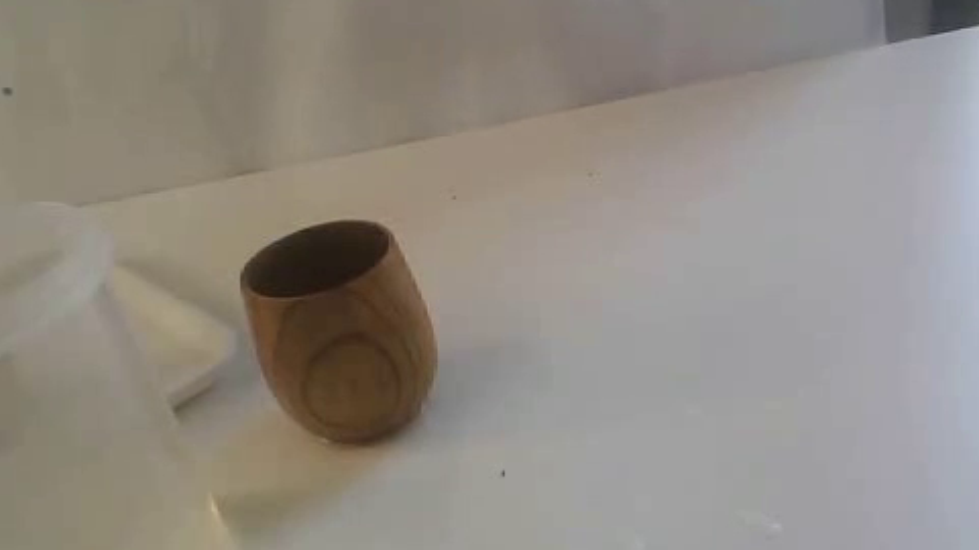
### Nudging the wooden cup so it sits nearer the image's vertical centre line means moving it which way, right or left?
right

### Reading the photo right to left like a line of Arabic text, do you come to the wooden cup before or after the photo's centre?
after

